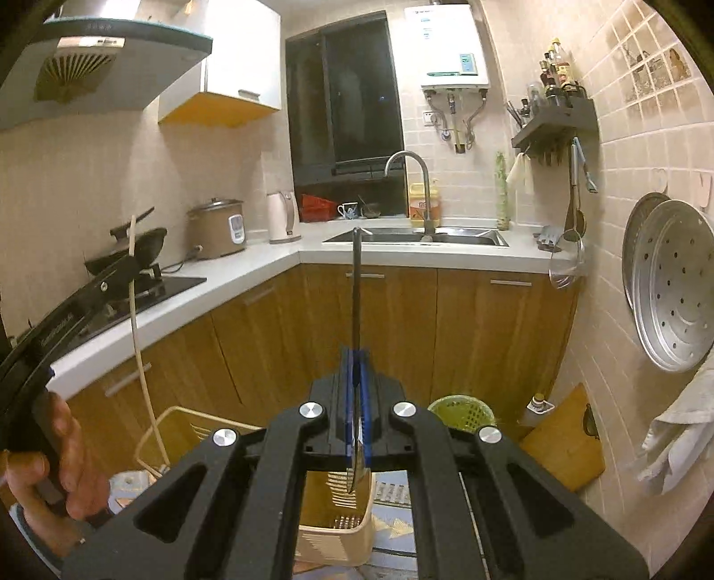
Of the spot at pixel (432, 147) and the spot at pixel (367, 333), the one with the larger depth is the spot at pixel (432, 147).
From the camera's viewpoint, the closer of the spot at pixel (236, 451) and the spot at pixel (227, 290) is the spot at pixel (236, 451).
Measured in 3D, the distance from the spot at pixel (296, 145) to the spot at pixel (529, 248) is 1458 mm.
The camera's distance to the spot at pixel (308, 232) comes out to 1365 mm.
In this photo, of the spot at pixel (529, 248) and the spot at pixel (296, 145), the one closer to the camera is the spot at pixel (529, 248).
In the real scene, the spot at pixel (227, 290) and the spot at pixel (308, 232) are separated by 730 mm, point to point.
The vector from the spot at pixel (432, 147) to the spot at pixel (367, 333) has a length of 976 mm.
